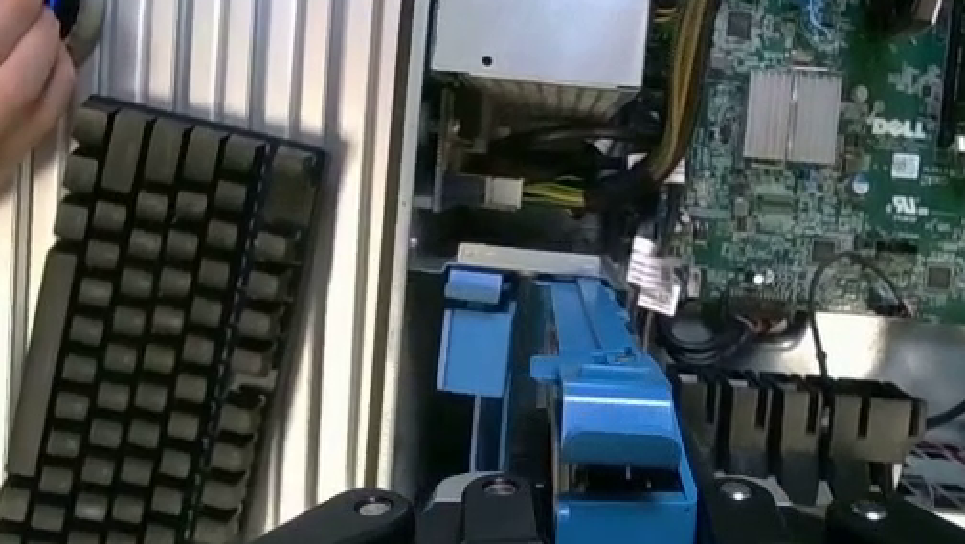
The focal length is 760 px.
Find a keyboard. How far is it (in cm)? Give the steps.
Pixel: (167, 299)
Endpoints: (23, 372), (263, 421)
Apparent size = √((263 − 23)² + (421 − 372)²) = 245 px
Actual size ≈ 12.1 cm
Distance = focal length × actual size / apparent size = 760 × 12.1 / 245 = 37.5 cm
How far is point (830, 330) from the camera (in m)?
0.38
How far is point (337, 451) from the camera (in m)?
0.40
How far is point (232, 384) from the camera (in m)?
0.37
